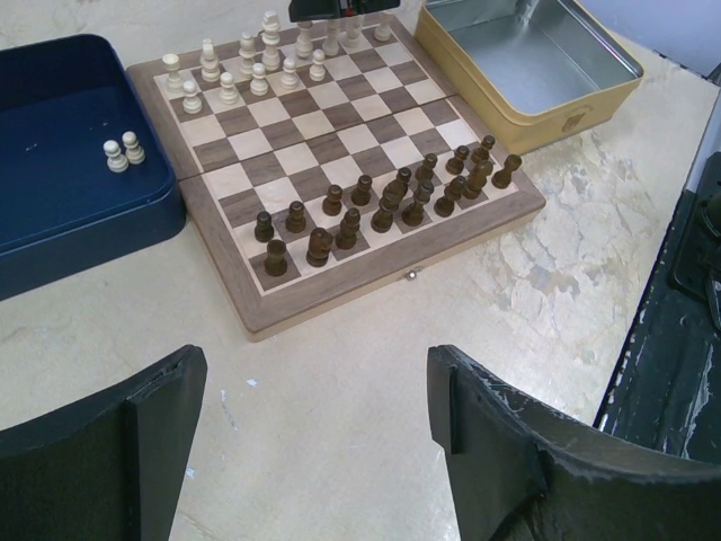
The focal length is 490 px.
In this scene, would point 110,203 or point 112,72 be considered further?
point 112,72

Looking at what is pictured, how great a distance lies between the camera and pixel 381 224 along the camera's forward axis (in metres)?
0.393

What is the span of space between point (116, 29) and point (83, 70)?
95mm

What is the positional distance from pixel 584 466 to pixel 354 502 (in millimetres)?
292

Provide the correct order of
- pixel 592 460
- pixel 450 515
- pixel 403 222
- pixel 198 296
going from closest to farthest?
pixel 592 460, pixel 450 515, pixel 198 296, pixel 403 222

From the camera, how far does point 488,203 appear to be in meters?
0.431

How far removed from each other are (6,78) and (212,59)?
0.172m

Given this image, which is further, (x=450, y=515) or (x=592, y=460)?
(x=450, y=515)

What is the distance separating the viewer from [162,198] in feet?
1.144

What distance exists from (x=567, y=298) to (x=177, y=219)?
1.100 ft

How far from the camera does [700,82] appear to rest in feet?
1.998

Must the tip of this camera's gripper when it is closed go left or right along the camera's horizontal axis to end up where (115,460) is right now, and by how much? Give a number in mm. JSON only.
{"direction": "left", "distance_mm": 34}

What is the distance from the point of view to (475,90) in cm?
47.2

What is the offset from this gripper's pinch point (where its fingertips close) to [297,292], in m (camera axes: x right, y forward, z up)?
(-0.035, 0.213, 0.010)

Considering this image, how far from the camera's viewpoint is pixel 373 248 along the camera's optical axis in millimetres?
389

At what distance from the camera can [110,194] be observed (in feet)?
1.306

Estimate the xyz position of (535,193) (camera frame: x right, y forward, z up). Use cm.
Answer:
(15.9, 44.5, 7.0)

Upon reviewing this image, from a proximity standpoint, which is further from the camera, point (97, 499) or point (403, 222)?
point (403, 222)

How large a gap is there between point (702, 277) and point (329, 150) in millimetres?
360

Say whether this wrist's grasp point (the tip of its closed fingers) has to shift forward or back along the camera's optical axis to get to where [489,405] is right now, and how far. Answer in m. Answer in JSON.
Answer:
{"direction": "back", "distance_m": 0.050}

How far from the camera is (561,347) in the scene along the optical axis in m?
0.403

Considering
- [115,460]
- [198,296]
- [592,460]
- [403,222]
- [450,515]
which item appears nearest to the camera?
[592,460]

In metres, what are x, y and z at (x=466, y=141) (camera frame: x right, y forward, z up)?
(0.100, 0.460, 0.121)

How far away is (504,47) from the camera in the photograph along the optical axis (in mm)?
574

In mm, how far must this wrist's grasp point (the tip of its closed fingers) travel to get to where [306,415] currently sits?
212

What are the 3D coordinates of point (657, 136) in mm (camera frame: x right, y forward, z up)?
(332, 548, 149)

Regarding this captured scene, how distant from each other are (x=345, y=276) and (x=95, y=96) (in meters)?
0.297
